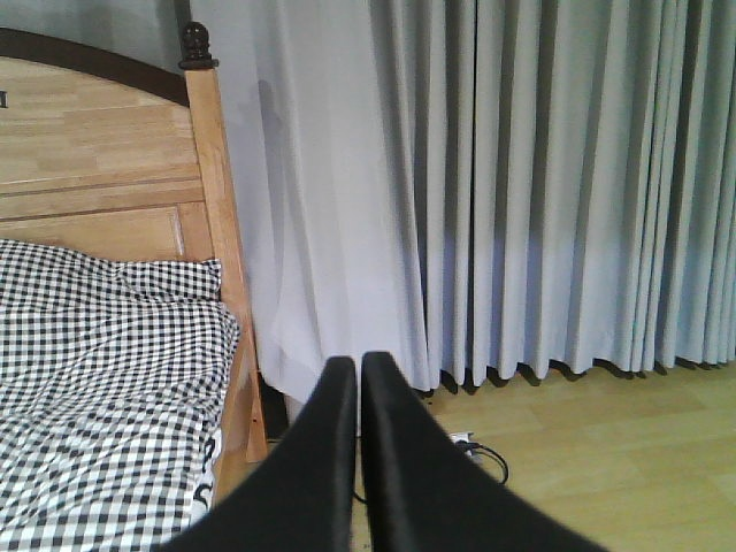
The camera depth at pixel <69, 470> is 73 cm.
The camera depth at pixel <351, 351> is 156 cm.
The camera depth at pixel <90, 351> is 112 cm.
The camera depth at pixel <391, 230> is 151 cm.
